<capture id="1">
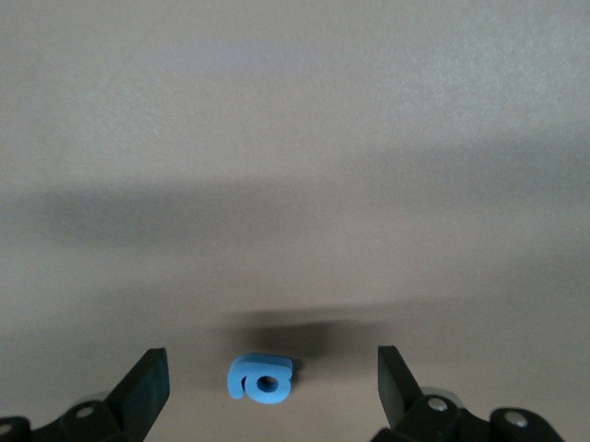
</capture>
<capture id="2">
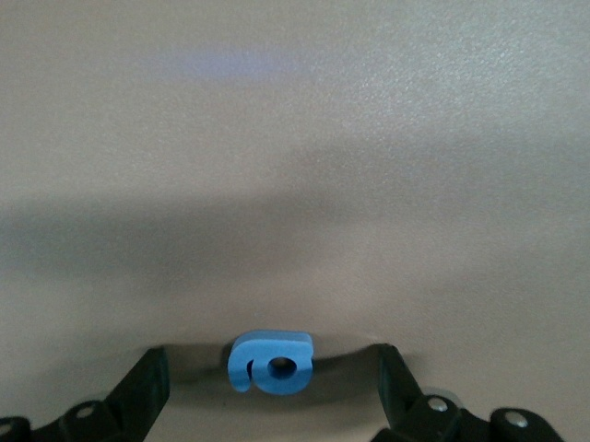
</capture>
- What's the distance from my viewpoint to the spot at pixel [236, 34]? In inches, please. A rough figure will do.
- 5 inches
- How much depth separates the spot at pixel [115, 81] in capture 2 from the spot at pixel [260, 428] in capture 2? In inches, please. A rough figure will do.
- 1 inch
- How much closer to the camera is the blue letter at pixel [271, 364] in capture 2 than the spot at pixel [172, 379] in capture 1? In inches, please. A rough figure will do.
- 2 inches
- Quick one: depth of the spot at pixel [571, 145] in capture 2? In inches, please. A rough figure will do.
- 5 inches
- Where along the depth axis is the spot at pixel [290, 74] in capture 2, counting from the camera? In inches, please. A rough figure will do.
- 5 inches
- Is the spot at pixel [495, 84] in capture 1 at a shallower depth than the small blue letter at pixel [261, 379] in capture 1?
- yes
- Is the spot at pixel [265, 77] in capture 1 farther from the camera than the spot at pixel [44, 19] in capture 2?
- yes
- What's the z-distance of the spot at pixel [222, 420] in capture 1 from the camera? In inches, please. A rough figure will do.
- 8 inches
